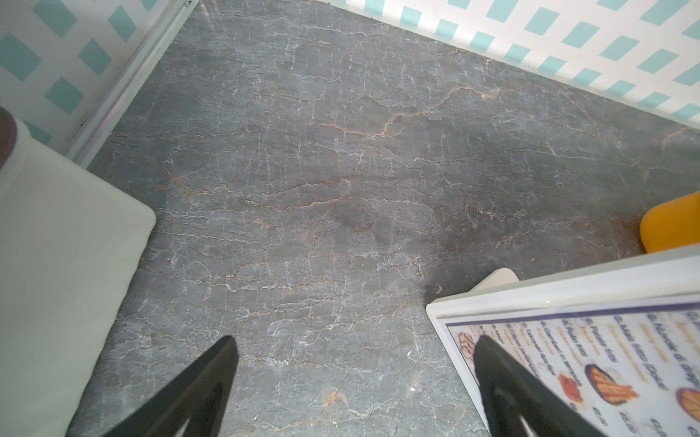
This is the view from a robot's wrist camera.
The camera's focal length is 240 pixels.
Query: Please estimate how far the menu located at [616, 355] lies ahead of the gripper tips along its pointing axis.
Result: 0.020 metres
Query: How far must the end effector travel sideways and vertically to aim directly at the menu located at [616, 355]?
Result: Right: 0.138 metres / down: 0.033 metres
